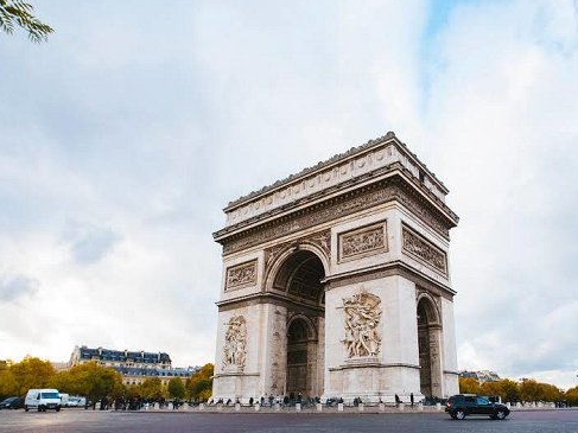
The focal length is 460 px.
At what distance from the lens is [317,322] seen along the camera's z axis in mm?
31367

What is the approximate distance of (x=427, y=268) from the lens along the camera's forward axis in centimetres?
2500

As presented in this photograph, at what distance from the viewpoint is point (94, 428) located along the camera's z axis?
1236 centimetres

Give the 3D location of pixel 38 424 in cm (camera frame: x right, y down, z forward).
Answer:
(-802, 673, 1519)

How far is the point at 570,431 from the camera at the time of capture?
985cm

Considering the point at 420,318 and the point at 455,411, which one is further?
the point at 420,318

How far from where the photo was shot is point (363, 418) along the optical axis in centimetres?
1544

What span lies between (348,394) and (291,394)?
29.6 feet

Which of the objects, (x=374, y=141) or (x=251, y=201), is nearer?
(x=374, y=141)

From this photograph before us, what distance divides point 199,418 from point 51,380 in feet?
211

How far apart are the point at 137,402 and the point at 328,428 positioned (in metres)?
31.0

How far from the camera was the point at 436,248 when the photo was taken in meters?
26.5

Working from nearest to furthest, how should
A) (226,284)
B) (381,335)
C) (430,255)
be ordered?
1. (381,335)
2. (430,255)
3. (226,284)

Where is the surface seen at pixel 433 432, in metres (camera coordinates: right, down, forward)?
(3.16, 4.71, 9.43)

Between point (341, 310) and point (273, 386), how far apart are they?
707 cm

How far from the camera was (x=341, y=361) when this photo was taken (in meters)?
22.6

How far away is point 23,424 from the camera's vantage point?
15.5m

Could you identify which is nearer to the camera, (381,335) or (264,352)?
(381,335)

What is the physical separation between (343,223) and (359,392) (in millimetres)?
9206

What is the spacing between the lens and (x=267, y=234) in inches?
1195

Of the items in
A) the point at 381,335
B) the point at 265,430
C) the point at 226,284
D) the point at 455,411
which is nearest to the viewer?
the point at 265,430

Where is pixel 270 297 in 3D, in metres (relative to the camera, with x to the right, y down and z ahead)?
(-1.11, 5.03, 28.30)

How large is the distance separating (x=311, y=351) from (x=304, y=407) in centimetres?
720
